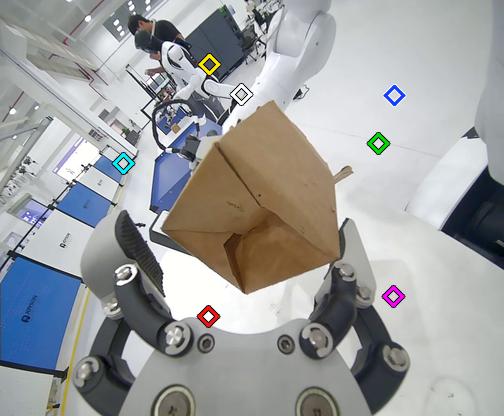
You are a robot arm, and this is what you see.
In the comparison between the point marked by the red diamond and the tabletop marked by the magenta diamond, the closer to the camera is the tabletop marked by the magenta diamond.
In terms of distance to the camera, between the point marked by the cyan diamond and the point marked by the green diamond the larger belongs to the point marked by the cyan diamond.
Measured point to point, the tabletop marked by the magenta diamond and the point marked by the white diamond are 2.5 m apart.
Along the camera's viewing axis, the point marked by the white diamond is 2.2 m out.
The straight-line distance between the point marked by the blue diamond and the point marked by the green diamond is 0.5 m.
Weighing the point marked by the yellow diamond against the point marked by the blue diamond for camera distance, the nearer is the point marked by the blue diamond.
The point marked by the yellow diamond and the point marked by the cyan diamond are 4.5 m apart.
